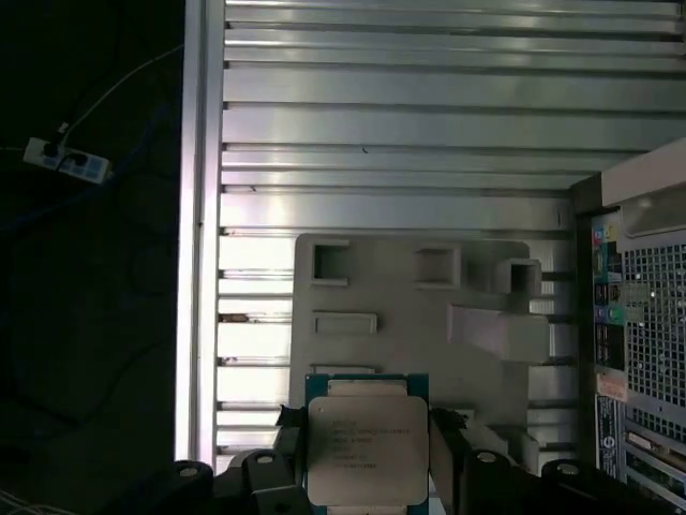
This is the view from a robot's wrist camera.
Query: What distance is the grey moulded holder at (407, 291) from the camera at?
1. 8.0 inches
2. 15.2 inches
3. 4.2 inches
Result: 2
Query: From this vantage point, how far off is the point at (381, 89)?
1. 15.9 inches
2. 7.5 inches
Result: 1
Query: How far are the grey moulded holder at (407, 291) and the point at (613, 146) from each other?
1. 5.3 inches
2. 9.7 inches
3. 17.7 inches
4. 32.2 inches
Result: 2
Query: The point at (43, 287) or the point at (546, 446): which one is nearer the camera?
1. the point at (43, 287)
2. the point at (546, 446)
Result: 2
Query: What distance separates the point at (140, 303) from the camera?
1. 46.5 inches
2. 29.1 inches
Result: 1
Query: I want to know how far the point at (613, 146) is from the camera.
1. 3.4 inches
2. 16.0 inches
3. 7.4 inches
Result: 2
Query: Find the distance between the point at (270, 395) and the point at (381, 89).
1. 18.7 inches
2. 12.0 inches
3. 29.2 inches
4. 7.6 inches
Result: 2
